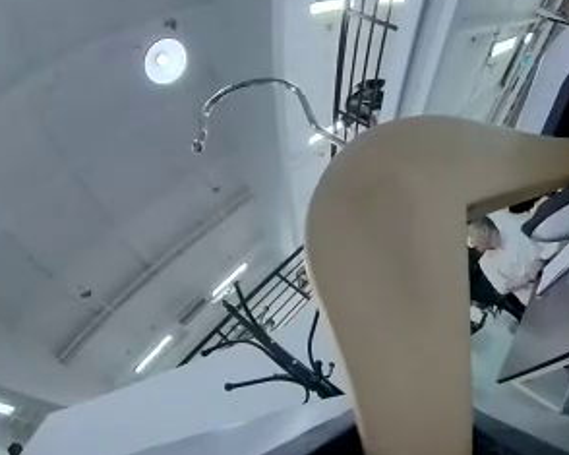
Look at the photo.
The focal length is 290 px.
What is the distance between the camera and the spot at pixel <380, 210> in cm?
Around 8.7 cm.

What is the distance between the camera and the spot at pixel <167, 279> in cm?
Around 626.2 cm.

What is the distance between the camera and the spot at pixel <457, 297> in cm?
Around 7.1 cm.

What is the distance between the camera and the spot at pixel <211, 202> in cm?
Around 609.9 cm.

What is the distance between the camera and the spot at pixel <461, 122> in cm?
Around 9.2 cm.

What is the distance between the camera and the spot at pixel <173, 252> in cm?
Around 609.4 cm.

